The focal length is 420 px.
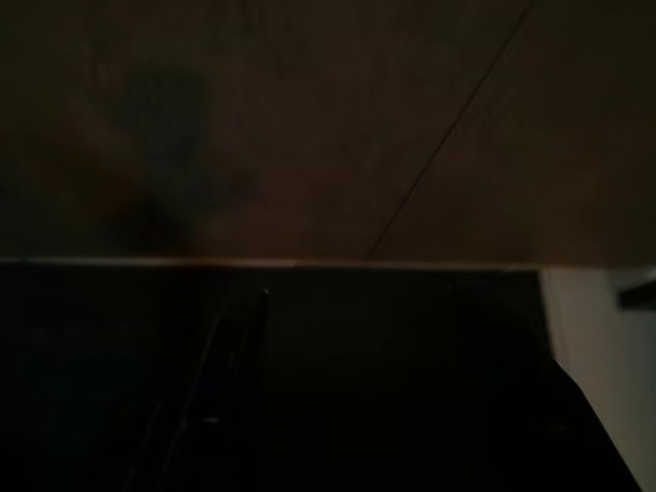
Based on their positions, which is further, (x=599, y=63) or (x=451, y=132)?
(x=451, y=132)

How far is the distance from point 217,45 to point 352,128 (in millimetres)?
142

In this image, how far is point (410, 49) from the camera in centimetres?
30.7

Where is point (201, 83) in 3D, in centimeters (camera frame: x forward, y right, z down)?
(33.2, -10.1, -12.2)

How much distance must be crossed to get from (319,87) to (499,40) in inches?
5.45

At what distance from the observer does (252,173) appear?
0.455 m

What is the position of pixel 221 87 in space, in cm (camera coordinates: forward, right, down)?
(33.7, -8.5, -12.0)

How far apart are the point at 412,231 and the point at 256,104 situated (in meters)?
0.337

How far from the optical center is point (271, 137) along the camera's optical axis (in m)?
0.400

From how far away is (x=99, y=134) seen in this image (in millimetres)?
383

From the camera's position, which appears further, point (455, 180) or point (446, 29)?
point (455, 180)

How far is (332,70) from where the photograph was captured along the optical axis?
1.061ft

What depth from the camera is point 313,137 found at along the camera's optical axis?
40.3 centimetres

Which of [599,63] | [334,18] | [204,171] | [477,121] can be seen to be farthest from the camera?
[204,171]

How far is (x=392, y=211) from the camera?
55.2cm

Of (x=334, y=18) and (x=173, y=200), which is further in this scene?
(x=173, y=200)

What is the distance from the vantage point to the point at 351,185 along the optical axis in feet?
1.587

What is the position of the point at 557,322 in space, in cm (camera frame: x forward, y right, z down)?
(75.7, 41.9, 15.7)

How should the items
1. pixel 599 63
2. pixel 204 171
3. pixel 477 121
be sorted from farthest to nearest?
pixel 204 171, pixel 477 121, pixel 599 63

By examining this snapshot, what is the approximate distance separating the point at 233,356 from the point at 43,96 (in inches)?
14.35

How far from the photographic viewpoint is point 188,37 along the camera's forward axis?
292 millimetres

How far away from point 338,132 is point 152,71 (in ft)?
0.546

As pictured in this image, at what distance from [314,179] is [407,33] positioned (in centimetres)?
20.8
